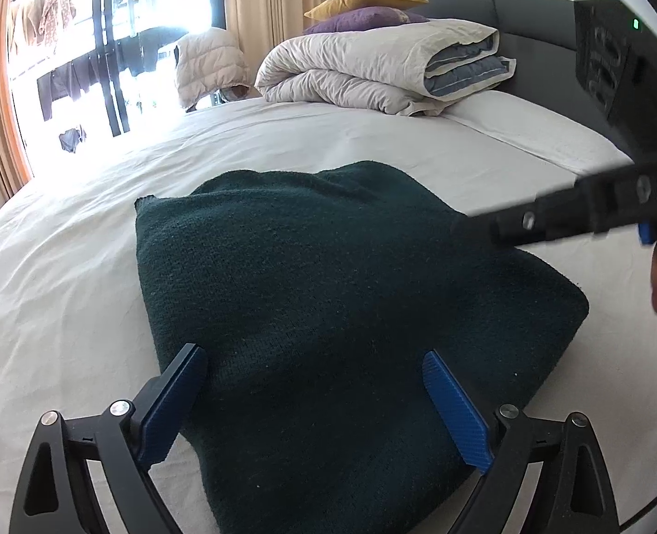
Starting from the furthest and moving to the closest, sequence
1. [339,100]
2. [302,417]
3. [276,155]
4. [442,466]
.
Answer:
[339,100] → [276,155] → [302,417] → [442,466]

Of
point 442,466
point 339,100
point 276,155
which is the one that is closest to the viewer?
point 442,466

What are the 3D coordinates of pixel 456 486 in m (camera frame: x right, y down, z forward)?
(0.051, 0.084, 0.079)

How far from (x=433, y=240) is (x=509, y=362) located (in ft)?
0.30

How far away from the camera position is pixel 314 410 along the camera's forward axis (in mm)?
108

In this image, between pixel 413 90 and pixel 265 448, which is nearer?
pixel 265 448

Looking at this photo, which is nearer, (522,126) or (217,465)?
(217,465)

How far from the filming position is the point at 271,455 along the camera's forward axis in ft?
0.30

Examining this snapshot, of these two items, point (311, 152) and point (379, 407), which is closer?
point (379, 407)

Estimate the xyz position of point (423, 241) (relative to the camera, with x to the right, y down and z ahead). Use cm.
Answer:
(6.1, -1.7, 17.9)

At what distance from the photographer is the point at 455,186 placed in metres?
0.35

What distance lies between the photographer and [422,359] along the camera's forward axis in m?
0.13

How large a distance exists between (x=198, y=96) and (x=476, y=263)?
2.08 meters

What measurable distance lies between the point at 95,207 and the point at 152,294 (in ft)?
1.06

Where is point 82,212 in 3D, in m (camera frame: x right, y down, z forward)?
(-0.375, -0.086, 0.313)

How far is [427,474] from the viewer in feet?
0.27

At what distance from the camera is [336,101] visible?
1018 mm

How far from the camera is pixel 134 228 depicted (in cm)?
26.4

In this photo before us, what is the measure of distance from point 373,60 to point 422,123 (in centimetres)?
34.9

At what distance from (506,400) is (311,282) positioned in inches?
4.56

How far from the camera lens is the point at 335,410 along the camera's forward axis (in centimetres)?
10.8

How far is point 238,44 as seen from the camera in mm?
1539
